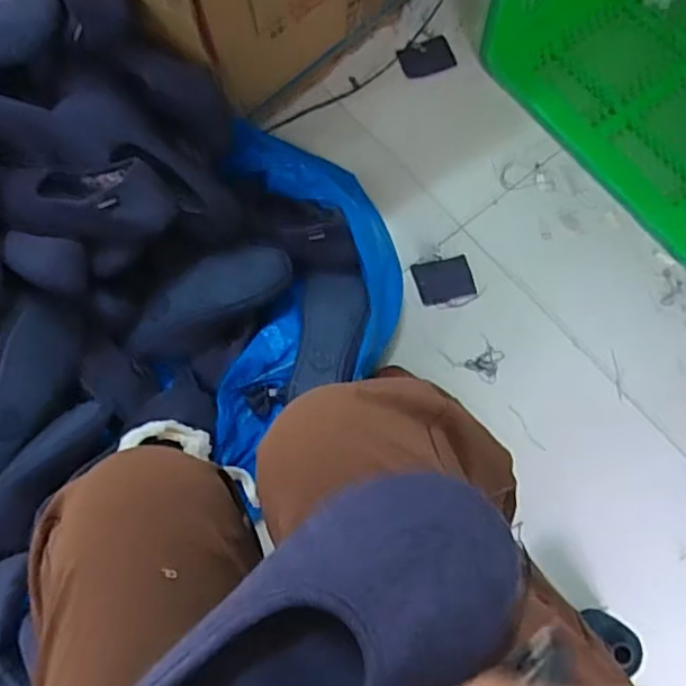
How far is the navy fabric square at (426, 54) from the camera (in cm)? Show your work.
Edges: (400, 66), (451, 49)
True size ≈ 8.2 cm
Size in pixels = √((451 − 400)² + (66 − 49)²) = 54 px
Focal length ≈ 650 px
Depth = focal length × true size ÷ size in pixels = 650 × 8.2 ÷ 54 = 98.7 cm
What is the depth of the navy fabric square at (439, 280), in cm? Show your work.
Edges: (417, 288), (471, 272)
True size ≈ 7.8 cm
Size in pixels = √((471 − 417)² + (288 − 272)²) = 56 px
Depth = focal length × true size ÷ size in pixels = 650 × 7.8 ÷ 56 = 90.5 cm
